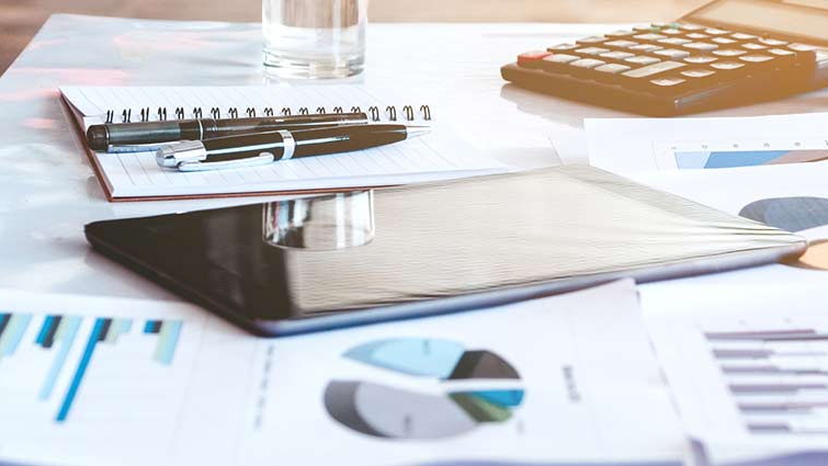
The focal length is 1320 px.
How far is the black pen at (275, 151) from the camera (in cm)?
70.6
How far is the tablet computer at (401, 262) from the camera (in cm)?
54.5
